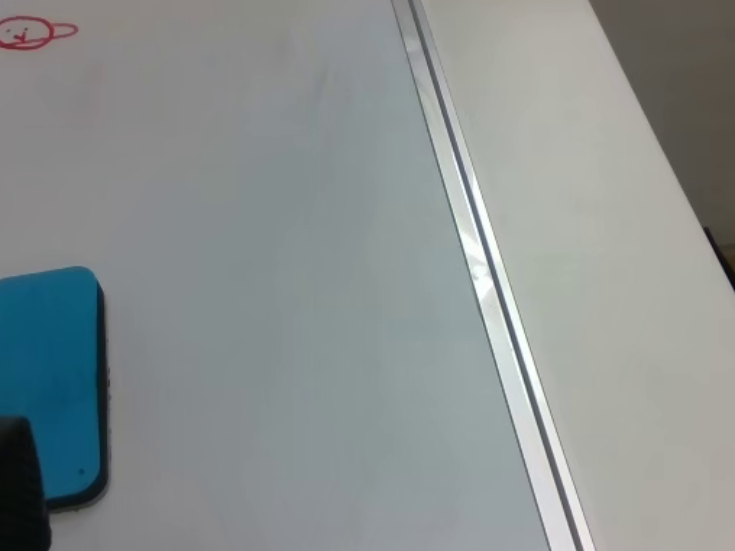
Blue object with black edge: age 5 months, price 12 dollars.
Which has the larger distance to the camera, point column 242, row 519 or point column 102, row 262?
point column 102, row 262
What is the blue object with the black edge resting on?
The white surface
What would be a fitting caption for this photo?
A blue and black eraser rests on a white surface with a small red doodle.
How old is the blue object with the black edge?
5 months
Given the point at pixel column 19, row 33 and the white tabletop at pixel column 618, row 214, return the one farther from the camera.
the point at pixel column 19, row 33
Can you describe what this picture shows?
A white board-like surface has a blue block with a black edge at the left, a red marker drawing in the top left corner, and a silvery metal strip running down the right side.
